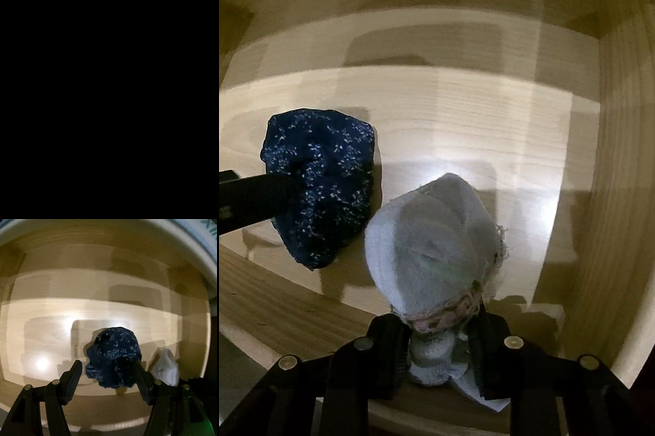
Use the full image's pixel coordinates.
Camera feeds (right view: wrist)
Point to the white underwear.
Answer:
(433,239)

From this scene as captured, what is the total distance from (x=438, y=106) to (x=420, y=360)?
0.15 metres

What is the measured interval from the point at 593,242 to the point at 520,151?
7.0 cm

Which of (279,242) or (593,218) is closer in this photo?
(593,218)

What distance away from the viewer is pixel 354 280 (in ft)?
0.57

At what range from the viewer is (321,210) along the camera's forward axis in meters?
0.14

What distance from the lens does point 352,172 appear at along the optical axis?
14.7cm

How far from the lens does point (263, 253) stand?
0.637 feet

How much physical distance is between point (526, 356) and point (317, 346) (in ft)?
0.37

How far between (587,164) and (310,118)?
0.588ft

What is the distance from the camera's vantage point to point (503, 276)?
153mm

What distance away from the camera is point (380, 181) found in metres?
0.17

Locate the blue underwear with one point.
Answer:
[322, 182]

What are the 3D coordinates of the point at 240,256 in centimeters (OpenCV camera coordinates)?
(-20.1, 3.6, 20.1)

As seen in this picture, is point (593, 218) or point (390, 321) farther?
point (593, 218)

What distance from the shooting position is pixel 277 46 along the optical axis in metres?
0.18

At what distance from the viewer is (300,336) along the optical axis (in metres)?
0.12

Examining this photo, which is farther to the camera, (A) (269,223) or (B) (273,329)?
(A) (269,223)

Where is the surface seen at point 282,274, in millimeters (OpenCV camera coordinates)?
(-136, 48, 190)
